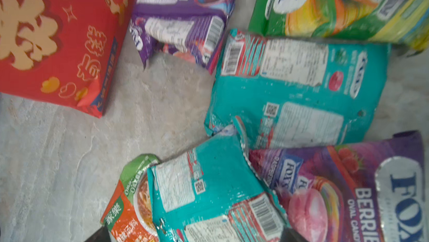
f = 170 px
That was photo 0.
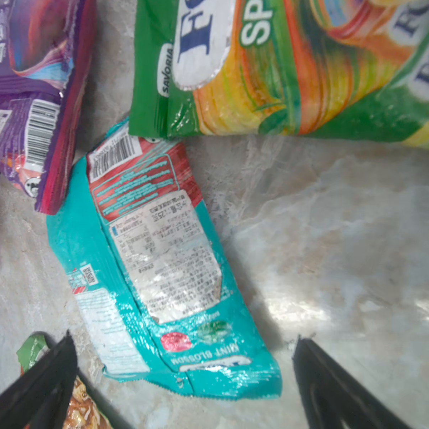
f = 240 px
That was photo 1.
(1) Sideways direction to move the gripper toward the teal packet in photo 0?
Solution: right
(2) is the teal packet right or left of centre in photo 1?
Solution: left
